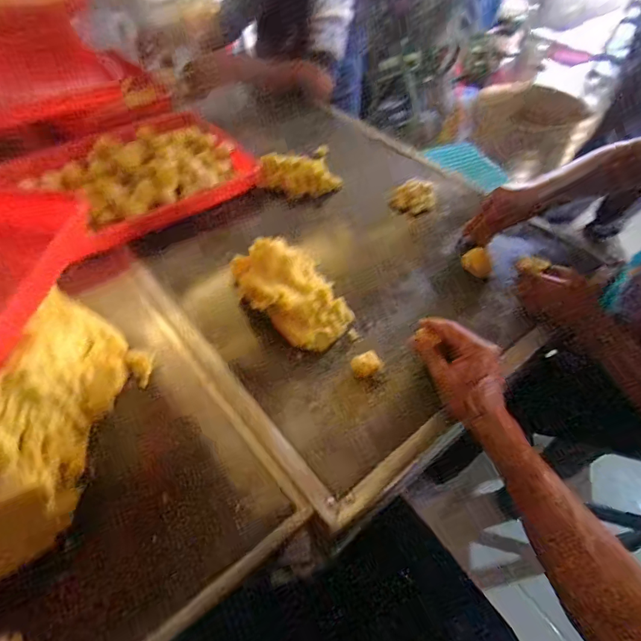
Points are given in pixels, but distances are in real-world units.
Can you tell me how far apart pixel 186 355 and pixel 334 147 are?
759mm

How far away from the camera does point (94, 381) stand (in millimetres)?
511

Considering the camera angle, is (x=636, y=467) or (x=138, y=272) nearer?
(x=138, y=272)

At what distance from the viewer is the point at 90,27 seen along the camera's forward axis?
109.2cm

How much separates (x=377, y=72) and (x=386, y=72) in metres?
0.115

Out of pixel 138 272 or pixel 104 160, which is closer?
pixel 138 272

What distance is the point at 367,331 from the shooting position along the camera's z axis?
23.57 inches

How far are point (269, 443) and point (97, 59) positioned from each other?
1025mm

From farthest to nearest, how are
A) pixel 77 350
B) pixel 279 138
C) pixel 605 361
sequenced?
1. pixel 279 138
2. pixel 605 361
3. pixel 77 350

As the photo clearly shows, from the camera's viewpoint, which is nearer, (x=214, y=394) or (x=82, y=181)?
(x=214, y=394)

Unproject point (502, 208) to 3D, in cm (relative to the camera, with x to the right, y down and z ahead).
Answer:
(30.9, -19.1, 72.3)

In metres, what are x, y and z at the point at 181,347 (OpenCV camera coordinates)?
(-0.191, 0.038, 0.583)

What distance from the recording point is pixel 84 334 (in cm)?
51.5

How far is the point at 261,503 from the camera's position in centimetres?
46.1

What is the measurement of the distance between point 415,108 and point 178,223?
169.9 centimetres

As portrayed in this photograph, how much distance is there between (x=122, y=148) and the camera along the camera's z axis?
805mm

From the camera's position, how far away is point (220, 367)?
561mm

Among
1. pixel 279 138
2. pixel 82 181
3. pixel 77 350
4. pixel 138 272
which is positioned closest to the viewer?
pixel 77 350

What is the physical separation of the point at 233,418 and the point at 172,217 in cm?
38.0

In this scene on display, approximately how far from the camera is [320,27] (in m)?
1.000

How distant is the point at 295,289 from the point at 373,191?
0.636m

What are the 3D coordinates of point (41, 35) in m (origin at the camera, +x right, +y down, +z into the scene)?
(-0.701, -0.714, 1.065)

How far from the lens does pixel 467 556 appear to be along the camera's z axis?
101.9 cm
